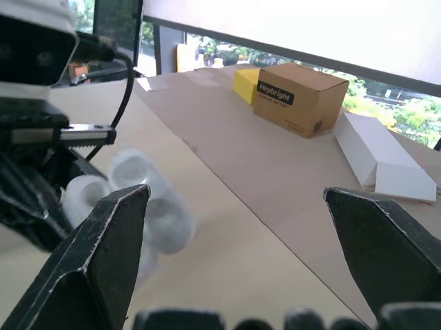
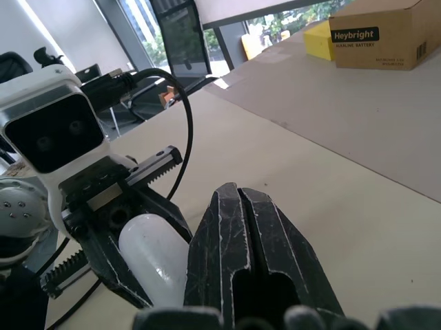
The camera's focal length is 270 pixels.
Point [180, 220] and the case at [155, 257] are 4 cm apart.
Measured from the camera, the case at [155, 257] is 9 cm away.
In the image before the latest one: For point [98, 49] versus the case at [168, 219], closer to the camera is the case at [168, 219].
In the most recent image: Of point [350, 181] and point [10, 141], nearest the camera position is point [10, 141].
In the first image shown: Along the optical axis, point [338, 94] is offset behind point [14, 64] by 35 cm.
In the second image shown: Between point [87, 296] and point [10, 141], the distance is 24 cm.
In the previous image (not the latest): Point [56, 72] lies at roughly 14 cm from the camera.
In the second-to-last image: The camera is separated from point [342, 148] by 44 cm.
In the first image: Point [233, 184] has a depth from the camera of 36 cm.
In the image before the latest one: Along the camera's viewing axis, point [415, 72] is 65 cm out.
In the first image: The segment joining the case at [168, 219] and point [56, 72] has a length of 10 cm.
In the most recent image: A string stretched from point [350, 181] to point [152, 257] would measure 25 cm.
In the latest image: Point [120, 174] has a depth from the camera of 15 cm.
